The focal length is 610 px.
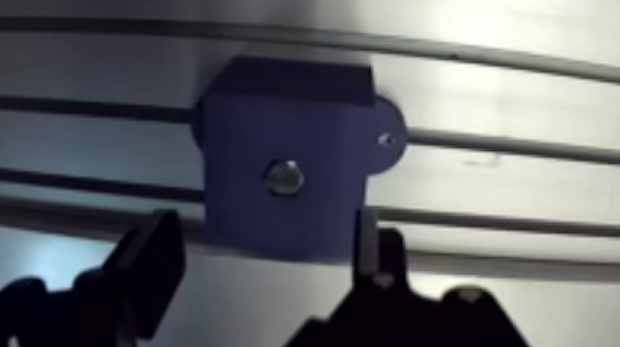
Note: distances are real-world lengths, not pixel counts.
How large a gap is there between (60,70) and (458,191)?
0.801ft

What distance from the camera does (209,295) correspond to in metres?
0.379

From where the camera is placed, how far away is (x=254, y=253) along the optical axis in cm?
36.4

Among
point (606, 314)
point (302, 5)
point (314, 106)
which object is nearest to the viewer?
point (314, 106)

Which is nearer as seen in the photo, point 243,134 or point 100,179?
point 243,134

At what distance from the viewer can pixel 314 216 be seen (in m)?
0.279

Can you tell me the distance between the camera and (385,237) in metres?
0.158

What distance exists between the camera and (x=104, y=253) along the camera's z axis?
14.43 inches

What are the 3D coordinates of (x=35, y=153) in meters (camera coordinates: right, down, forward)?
(-0.175, -0.012, 0.356)

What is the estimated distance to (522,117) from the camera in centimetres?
32.2

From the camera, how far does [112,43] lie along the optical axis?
32.3cm

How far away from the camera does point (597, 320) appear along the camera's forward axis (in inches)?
14.26

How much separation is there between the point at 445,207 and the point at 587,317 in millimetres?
129

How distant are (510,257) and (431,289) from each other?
0.177 ft

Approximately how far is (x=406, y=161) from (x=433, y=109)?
0.112ft

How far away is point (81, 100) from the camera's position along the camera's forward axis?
33.9 centimetres

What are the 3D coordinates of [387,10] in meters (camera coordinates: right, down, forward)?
(0.039, -0.085, 0.305)

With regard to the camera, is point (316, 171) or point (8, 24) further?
point (8, 24)

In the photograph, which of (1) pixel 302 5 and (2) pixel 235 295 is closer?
(1) pixel 302 5

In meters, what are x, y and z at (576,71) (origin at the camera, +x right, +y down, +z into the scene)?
(0.148, -0.057, 0.312)

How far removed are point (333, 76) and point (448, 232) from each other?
0.410ft

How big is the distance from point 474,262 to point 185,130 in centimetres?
19.0

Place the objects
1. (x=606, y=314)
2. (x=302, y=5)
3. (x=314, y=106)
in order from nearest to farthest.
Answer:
(x=314, y=106) < (x=302, y=5) < (x=606, y=314)
